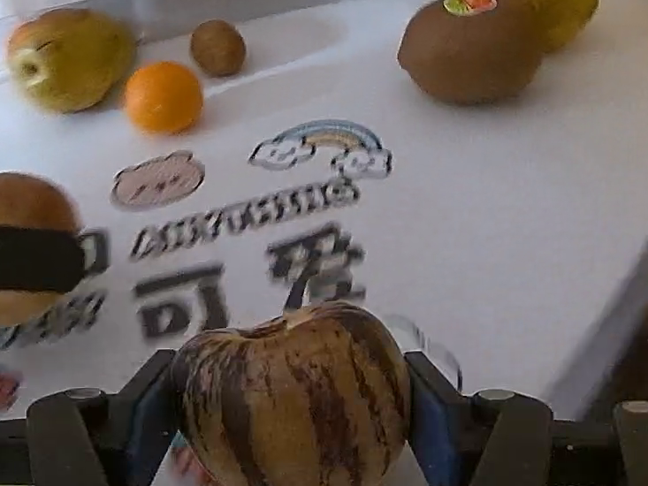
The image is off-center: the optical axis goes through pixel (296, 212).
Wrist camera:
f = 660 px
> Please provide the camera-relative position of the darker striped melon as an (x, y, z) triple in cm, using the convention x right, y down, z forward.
(0.1, 3.4, 10.9)
